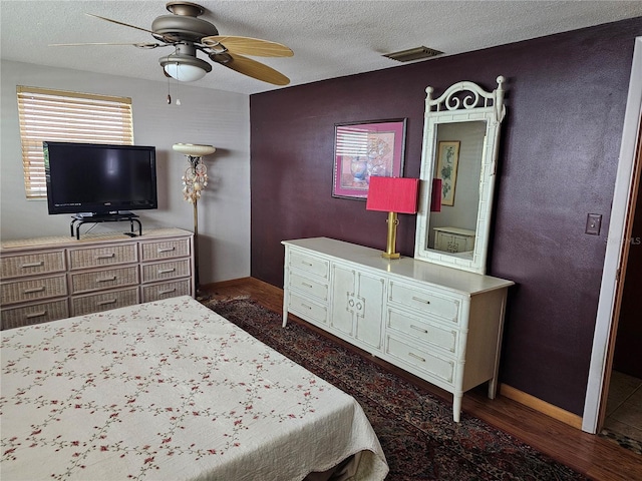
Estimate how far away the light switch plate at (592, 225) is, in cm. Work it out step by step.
Edge pixels: (594, 213), (592, 235)
Actual size ≈ 12.3 cm
Size in pixels = √((594 − 592)² + (235 − 213)²) = 22 px
Focal length ≈ 410 px
Distance from the camera = focal length × actual size ÷ size in pixels = 410 × 12.3 ÷ 22 = 229.2 cm
